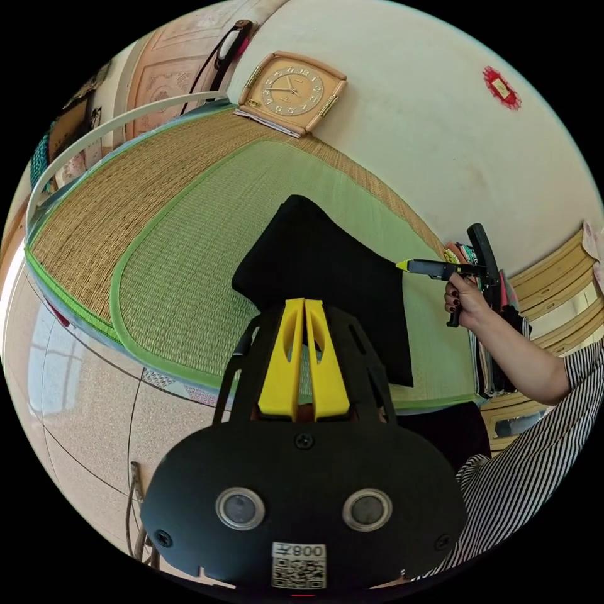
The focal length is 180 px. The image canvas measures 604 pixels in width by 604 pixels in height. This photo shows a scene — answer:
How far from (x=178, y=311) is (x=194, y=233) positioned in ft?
0.445

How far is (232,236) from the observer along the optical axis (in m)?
0.275

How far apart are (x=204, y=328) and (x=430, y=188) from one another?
127.4 cm

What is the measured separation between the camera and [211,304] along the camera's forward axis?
0.222 metres

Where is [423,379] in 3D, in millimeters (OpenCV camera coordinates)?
(300, 180, 365)

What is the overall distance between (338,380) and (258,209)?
35.9 centimetres

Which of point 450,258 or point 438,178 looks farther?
point 450,258

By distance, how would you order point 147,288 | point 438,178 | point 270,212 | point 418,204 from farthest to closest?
point 418,204 > point 438,178 > point 270,212 > point 147,288

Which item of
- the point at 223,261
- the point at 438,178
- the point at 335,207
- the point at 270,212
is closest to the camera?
the point at 223,261

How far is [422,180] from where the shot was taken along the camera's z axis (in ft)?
2.382

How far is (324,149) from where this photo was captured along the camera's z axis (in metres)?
0.642

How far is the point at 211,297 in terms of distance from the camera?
0.225 metres

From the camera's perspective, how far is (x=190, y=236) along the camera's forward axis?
9.40 inches

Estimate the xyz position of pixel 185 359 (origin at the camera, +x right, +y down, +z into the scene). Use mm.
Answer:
(-145, 63, 182)

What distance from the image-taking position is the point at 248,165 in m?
0.367

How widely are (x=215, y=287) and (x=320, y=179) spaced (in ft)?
1.632

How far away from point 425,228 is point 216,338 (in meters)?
1.235

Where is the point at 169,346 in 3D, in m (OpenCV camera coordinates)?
(-0.166, 0.047, 0.177)

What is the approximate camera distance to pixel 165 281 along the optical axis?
199mm

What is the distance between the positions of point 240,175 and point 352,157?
767 millimetres

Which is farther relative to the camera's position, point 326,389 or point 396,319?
point 396,319

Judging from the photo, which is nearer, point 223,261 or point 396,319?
point 223,261

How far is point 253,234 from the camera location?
0.975 ft
